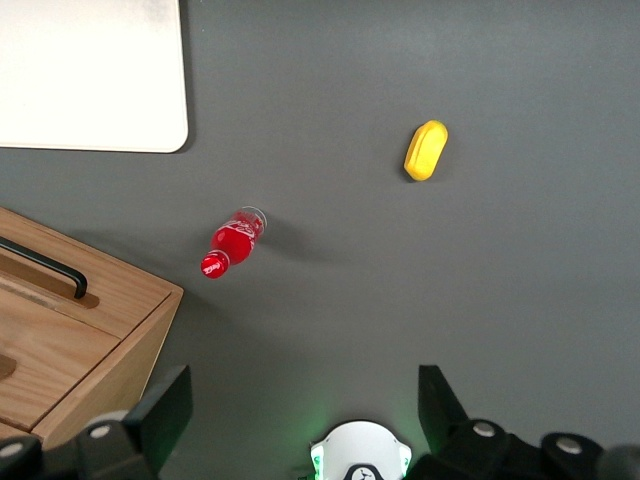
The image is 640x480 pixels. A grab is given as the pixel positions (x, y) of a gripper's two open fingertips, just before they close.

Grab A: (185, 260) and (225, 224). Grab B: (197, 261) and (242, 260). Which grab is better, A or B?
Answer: B

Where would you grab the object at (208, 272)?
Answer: [[202, 246], [236, 271]]

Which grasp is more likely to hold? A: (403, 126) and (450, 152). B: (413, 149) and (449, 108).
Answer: A

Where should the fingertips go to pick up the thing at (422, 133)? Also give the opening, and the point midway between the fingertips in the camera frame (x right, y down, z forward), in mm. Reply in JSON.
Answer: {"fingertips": [[414, 119], [430, 180]], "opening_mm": 89, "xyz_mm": [138, -127, 543]}

